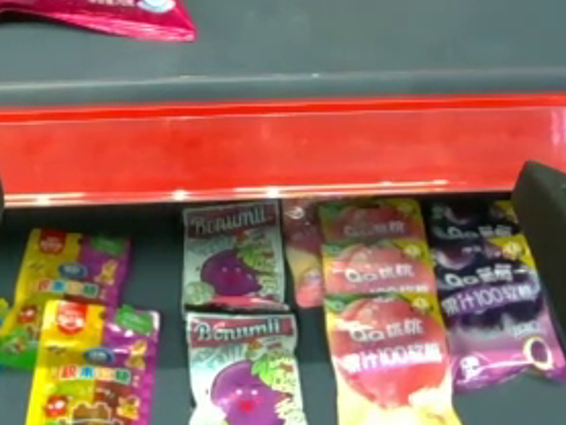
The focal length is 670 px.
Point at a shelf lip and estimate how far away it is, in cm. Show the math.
Pixel: (160, 152)
Endpoints: (210, 103), (213, 199)
Apparent size = sqrt((213 - 210)^2 + (199 - 103)^2) = 96 px
True size ≈ 3.9 cm
Depth = focal length * true size / apparent size = 670 * 3.9 / 96 = 27.2 cm
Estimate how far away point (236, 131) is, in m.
0.262
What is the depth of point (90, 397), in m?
0.626
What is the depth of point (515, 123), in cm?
26.7
